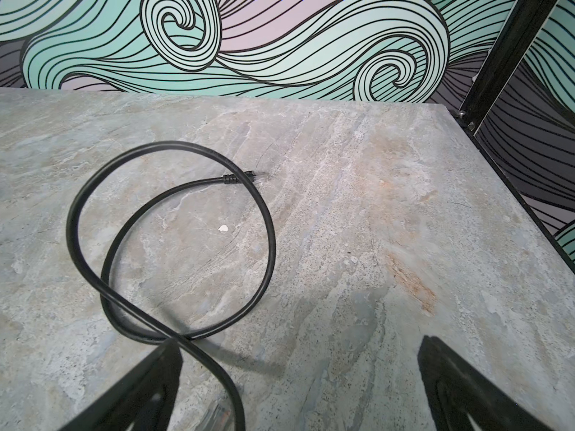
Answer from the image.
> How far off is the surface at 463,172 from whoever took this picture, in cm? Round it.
28
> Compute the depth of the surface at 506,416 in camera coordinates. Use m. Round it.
0.05
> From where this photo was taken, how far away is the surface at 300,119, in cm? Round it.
36
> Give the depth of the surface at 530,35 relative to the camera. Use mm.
307
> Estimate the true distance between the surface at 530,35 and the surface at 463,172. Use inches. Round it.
8
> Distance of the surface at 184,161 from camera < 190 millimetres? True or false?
False
